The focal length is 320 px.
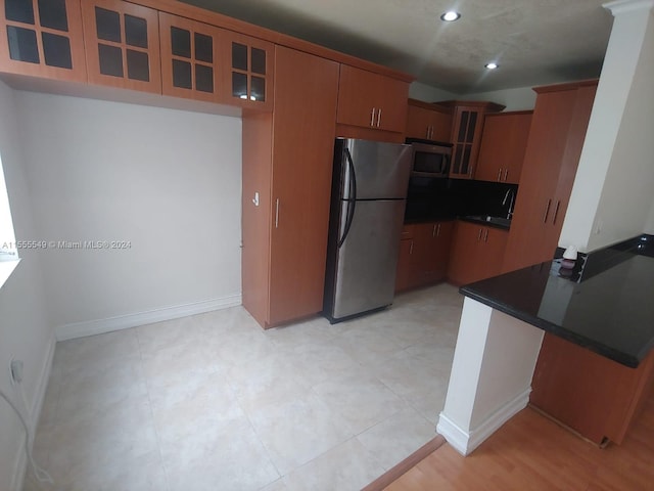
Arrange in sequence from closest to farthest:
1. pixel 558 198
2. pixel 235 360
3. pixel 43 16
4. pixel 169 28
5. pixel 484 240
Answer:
1. pixel 43 16
2. pixel 169 28
3. pixel 235 360
4. pixel 558 198
5. pixel 484 240

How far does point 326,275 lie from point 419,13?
6.71 feet

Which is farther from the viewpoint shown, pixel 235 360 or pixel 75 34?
pixel 235 360

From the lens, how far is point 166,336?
2.55 meters

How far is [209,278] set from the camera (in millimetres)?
2967

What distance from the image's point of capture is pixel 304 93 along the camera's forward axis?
2355mm

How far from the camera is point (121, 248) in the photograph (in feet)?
8.20

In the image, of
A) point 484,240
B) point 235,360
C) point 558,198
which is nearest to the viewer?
point 235,360

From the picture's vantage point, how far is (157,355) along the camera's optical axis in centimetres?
230

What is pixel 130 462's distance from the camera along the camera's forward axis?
1.50m

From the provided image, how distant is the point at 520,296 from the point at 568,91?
236 cm

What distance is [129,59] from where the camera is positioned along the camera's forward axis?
5.76ft

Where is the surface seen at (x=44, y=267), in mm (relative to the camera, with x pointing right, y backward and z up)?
(-1984, -2248, -154)

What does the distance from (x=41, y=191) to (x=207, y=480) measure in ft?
6.90

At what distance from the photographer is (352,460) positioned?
1585 mm

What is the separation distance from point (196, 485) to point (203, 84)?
215cm

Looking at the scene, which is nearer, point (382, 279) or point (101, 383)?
point (101, 383)

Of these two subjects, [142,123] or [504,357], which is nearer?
[504,357]

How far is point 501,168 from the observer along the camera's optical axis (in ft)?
11.8

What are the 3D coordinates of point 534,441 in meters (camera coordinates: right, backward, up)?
(1.11, -1.70, -1.04)

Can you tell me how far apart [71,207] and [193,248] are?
35.3 inches

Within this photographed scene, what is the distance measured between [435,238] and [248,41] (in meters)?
2.72

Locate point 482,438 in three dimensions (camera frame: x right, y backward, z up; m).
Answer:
(0.82, -1.68, -1.01)
